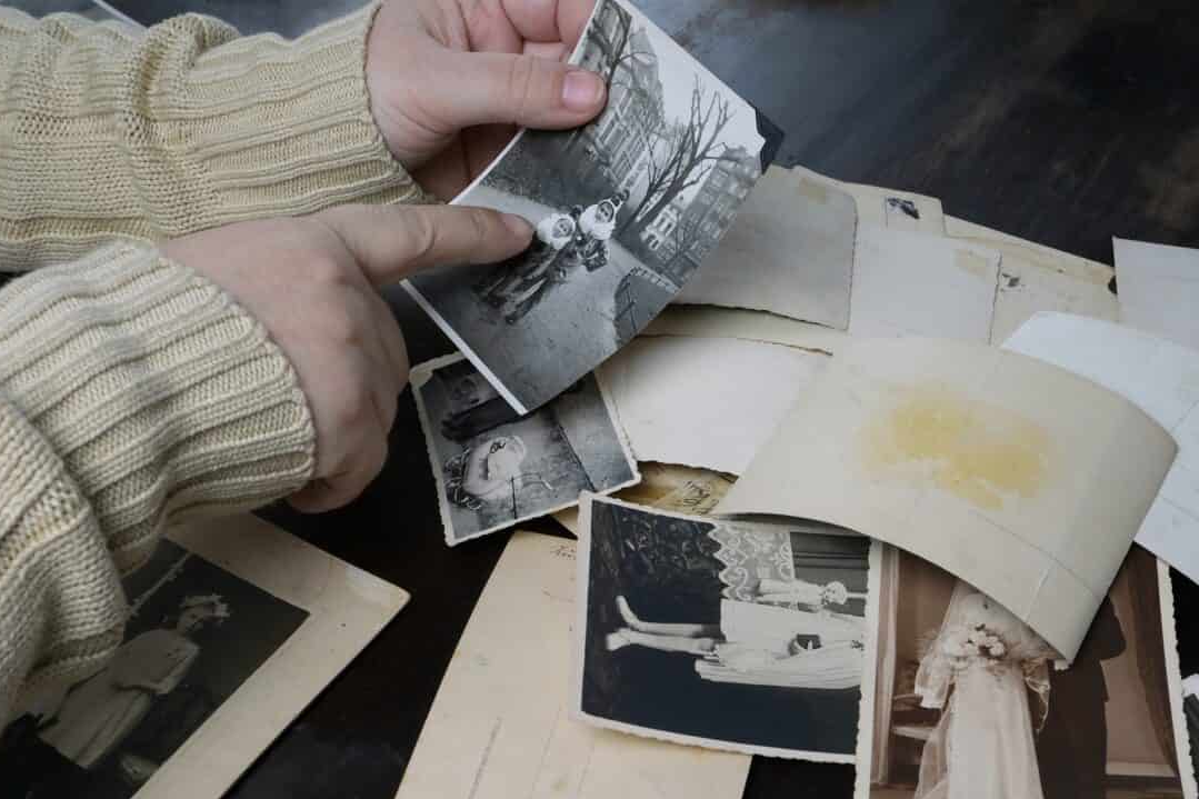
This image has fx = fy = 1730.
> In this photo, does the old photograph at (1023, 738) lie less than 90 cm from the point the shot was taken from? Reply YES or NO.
YES
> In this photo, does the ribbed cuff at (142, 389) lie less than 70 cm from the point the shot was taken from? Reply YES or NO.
YES
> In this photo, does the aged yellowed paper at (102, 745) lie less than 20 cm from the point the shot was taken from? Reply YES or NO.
NO
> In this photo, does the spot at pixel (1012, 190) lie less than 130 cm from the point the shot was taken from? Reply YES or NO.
YES
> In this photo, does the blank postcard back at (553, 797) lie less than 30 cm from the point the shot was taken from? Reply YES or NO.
NO
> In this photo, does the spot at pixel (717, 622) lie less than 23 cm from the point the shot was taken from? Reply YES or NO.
NO
